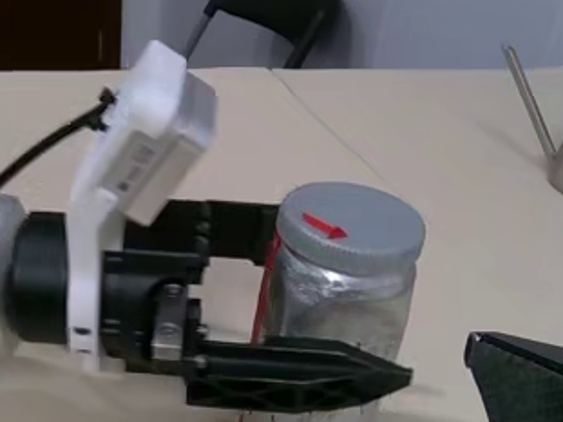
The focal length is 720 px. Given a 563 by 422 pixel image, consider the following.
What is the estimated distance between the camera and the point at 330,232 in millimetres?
247

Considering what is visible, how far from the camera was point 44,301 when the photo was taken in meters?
0.239

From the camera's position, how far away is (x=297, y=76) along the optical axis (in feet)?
2.467

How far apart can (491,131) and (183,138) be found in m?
0.527

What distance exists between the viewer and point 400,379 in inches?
9.35

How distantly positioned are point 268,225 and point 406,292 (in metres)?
0.063

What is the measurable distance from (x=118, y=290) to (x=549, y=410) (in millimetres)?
171

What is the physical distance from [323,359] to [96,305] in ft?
0.253

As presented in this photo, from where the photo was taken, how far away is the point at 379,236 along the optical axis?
0.820ft

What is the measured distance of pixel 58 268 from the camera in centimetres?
24.0

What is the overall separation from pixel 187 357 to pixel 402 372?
2.79 inches

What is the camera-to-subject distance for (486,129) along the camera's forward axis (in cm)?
69.9

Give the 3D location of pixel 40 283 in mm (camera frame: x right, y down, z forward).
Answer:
(-83, 24, 239)

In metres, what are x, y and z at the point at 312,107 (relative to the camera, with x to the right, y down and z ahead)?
(0.025, -0.094, 0.685)

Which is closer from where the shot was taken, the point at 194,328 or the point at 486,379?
the point at 486,379

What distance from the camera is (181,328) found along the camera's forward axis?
0.228 meters

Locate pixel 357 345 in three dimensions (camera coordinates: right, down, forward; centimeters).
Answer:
(2.6, 4.7, 25.4)

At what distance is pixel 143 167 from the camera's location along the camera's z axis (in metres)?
0.223

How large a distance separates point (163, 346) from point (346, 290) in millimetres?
64
